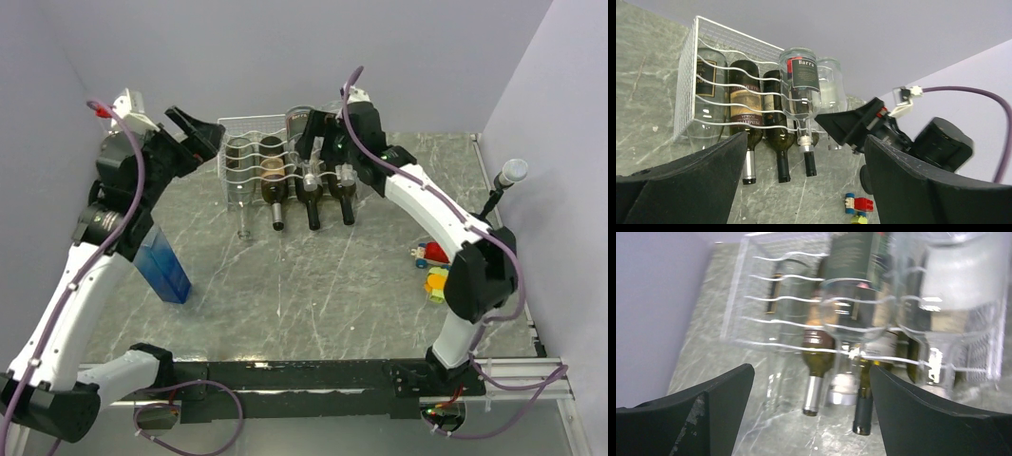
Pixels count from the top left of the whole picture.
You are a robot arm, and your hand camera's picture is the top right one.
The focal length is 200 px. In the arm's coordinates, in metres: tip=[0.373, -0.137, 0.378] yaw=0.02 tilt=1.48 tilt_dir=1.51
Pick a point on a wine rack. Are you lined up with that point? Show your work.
Wine rack: at (686, 93)
Going straight down, the gripper lands at: (679, 196)
Offset right in the image ≈ -0.063 m, after correcting for the viewing angle (in raw pixels, the point is right of the landing spot)
Offset up in the image ≈ 0.142 m
Image right, in the arm's axes = (cos(yaw), sin(yaw)) = (cos(0.02), sin(0.02)) = (1.000, 0.020)
Image up, in the arm's axes = (-sin(yaw), cos(yaw)) = (-0.020, 1.000)
Move = offset right × image right + offset up × image up = -0.063 × (1.000, 0.020) + 0.142 × (-0.020, 1.000) = (-0.066, 0.141) m
Goal = tip + move = (0.373, -0.137) + (-0.066, 0.141) = (0.307, 0.004) m
Length of the move = √((-0.066)² + 0.141²) = 0.156 m
Lined up (within 0.02 m)? 0.156 ≥ 0.02, so no
